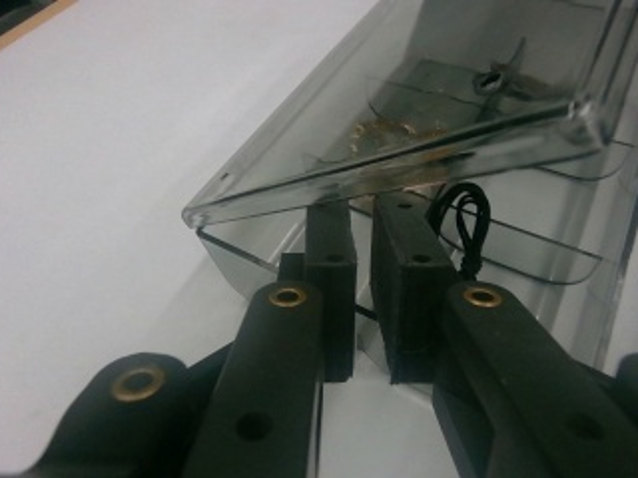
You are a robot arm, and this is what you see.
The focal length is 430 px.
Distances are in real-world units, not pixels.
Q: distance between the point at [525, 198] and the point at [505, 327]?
Best guess: 5.5 inches.
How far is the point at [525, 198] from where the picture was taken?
Maybe 7.4 inches.
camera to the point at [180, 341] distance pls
Its depth is about 6.8 inches.
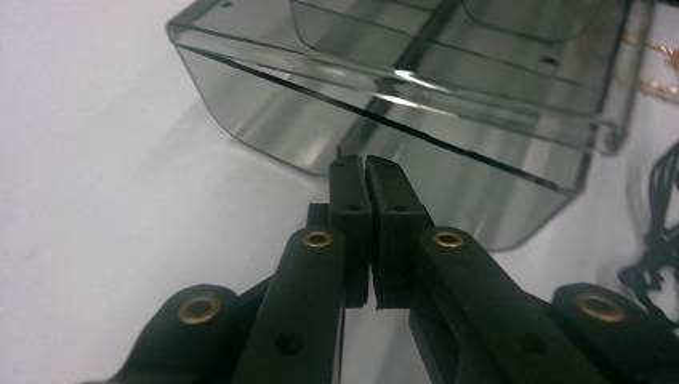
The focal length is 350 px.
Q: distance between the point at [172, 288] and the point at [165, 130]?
Best guess: 2.9 inches.
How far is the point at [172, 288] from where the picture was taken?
Maybe 4.5 inches.
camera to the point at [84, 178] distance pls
Its depth is about 5.5 inches.
